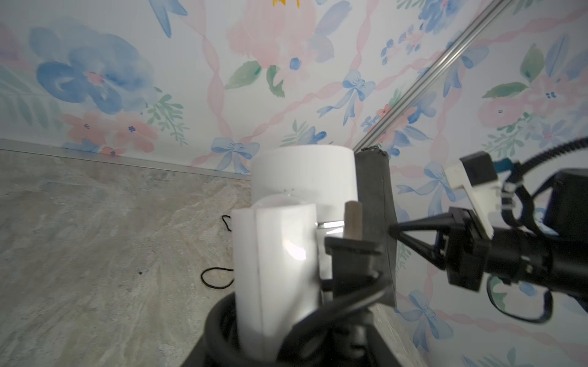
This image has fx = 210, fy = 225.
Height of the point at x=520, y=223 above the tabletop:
16 inches
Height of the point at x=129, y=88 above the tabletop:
5 inches
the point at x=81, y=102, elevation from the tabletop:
3 inches
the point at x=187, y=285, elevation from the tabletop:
0 inches
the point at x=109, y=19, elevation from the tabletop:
9 inches
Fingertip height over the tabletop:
12 inches
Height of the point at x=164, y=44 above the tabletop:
9 inches
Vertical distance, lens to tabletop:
15 inches
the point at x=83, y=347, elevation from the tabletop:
0 inches
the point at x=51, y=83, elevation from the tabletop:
4 inches
